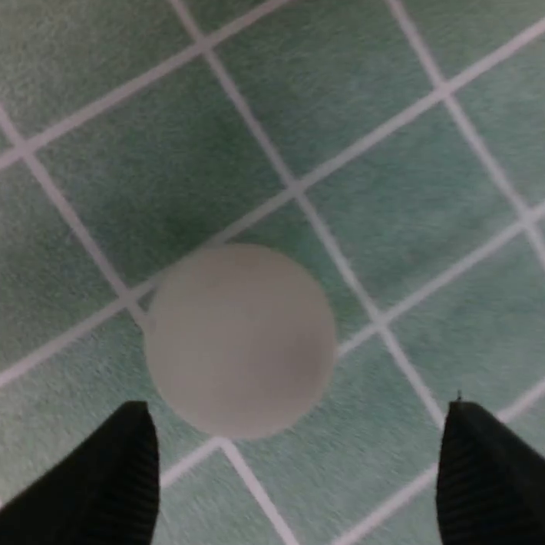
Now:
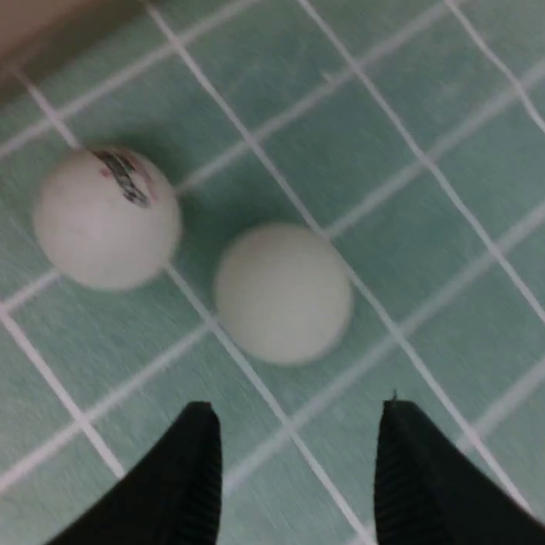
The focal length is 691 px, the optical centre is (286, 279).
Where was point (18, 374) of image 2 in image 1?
[385, 33]
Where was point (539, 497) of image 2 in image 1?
out of view
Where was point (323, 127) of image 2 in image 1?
out of view
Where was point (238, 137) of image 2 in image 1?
out of view
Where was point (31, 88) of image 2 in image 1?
out of view
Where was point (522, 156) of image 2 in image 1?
out of view
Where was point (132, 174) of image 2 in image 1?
out of view
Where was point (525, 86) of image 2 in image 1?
out of view
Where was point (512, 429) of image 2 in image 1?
out of view
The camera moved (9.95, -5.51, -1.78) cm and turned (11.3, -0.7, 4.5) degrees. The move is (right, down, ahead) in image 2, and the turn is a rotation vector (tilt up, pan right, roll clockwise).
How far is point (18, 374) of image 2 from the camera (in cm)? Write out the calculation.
Same point in image 1: (385, 33)
Lens distortion: small
Corrected for the turn = (385, 33) rotated by (-11.3, 0.7, -4.5) degrees = (375, 171)
Parallax in x = 375 - 18 = 357 px
Pixels from centre = 375 - 286 = 89 px
Depth = (focal length * move right - pixels from centre * move ahead) / parallax = (691 * 9.95 - 89 * (-1.78)) / 357 = (6875.45 - (-158.42)) / 357 = 7033.87 / 357 = 19.7 cm
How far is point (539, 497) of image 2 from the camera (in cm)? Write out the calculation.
Same point in image 1: out of view, so can't triangulate
Depth: about 22.8 cm
